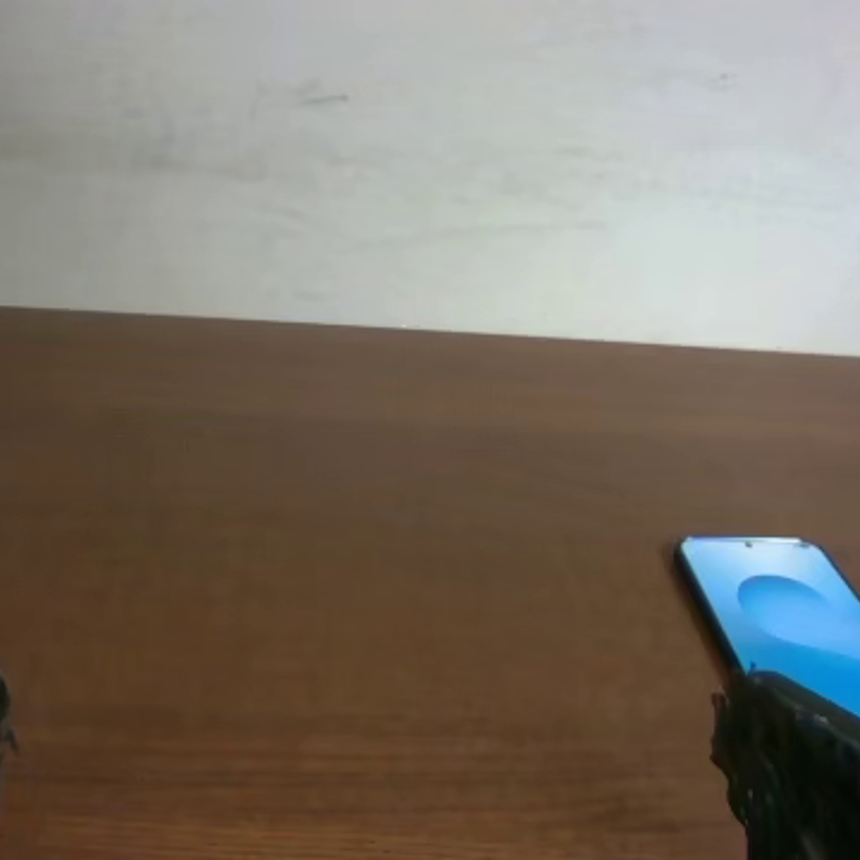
lateral correction for the phone: 0.19 m to the right.
the phone distance from viewpoint: 0.34 m.
